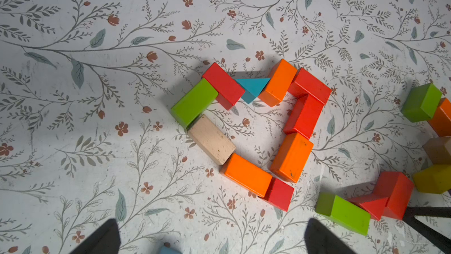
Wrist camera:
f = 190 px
how far is the hand from the teal wedge located at x=251, y=88 at the finger tips
[centimeters]
About 20.6 centimetres
how far is the hand from the red cube located at x=280, y=194 at the finger tips
[centimeters]
About 17.9 centimetres
